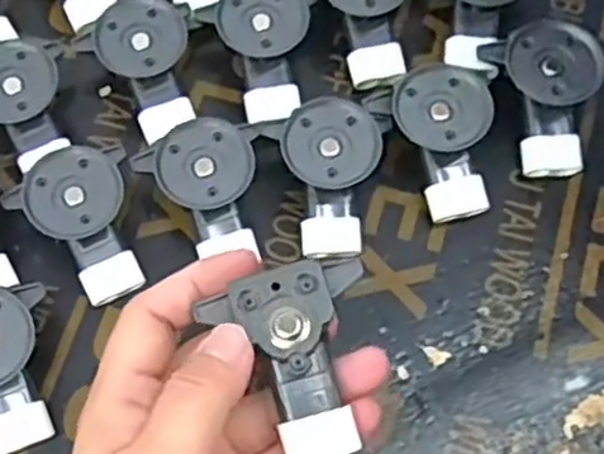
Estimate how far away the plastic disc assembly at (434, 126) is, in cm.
37.2
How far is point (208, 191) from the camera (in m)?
0.357
